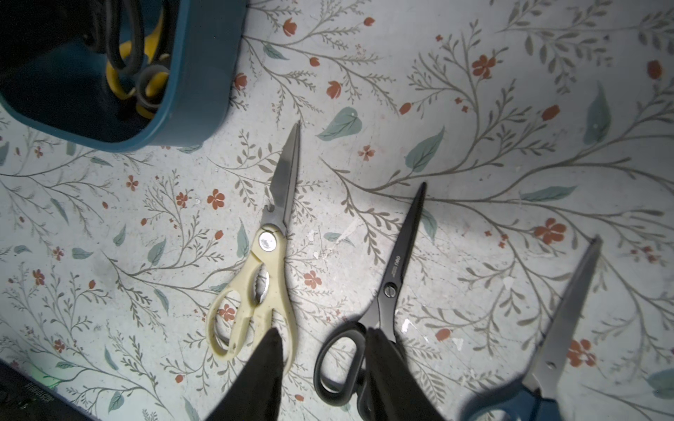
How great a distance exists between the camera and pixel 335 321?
0.191 m

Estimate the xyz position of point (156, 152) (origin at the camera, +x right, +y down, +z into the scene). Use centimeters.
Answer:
(-15.5, -4.6, 21.6)

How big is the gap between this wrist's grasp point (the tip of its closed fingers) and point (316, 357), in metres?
0.124

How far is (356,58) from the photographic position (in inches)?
6.62

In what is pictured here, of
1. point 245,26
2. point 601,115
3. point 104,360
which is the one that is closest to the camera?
point 601,115

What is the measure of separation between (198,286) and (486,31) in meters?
0.288

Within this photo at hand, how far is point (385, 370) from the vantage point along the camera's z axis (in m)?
0.070

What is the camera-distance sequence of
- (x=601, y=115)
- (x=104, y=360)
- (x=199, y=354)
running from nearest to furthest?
(x=601, y=115) → (x=199, y=354) → (x=104, y=360)

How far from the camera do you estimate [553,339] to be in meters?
0.152

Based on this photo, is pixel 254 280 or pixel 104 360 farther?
pixel 104 360

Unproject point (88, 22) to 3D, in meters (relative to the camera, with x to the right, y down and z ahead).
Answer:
(-0.147, -0.107, 0.146)

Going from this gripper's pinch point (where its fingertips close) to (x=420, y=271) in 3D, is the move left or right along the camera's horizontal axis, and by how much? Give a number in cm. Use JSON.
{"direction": "right", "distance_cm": 6.8}

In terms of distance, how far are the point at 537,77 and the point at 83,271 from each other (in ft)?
1.401

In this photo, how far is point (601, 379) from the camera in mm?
152

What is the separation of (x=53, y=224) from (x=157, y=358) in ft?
0.582

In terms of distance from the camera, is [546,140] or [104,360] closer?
[546,140]

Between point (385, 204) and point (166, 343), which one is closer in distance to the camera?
point (385, 204)

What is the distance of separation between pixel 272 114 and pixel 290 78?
1.14 inches

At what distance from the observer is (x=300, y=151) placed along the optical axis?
0.184 m

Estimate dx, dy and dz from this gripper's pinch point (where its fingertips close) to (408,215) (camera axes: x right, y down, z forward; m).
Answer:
(0.057, -0.045, 0.071)

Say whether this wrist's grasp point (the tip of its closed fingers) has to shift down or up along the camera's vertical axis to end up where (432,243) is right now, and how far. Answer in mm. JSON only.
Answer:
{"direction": "up", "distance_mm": 26}

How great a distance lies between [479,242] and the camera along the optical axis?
0.161 m

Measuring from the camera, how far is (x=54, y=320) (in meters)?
0.269

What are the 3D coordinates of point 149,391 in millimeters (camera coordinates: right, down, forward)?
(-184, 180, 245)

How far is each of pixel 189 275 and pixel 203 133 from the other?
12.4cm

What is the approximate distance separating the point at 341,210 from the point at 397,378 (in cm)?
12.2

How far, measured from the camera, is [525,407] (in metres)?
0.155
